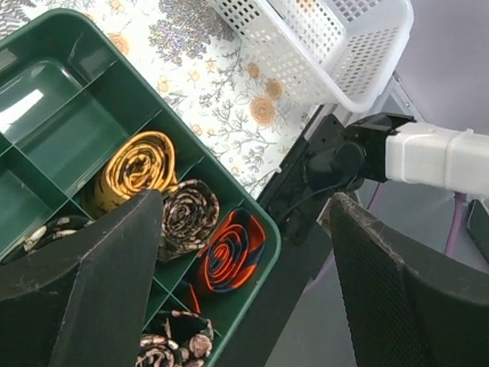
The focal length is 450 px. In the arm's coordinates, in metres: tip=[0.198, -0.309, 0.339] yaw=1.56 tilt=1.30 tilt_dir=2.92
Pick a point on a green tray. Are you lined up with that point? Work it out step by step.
Green tray: at (6, 98)
Going straight down, the gripper lands at: (29, 268)
Gap right in the picture: about -0.046 m
Gap up in the picture: about 0.146 m
Picture right, in the arm's axes = (cos(yaw), sin(yaw)) = (cos(1.56), sin(1.56)) = (0.011, 1.000)
Picture up, in the arm's axes = (-sin(yaw), cos(yaw)) = (-1.000, 0.011)
Move = gap right * picture right + gap up * picture up = -0.046 * (0.011, 1.000) + 0.146 * (-1.000, 0.011) = (-0.147, -0.044) m
New position = tip + move = (0.198, -0.309) + (-0.147, -0.044) = (0.051, -0.353) m
Length of the move = sqrt((-0.147)^2 + (-0.044)^2) = 0.153 m
Lined up (within 0.02 m)? 0.153 >= 0.02, so no
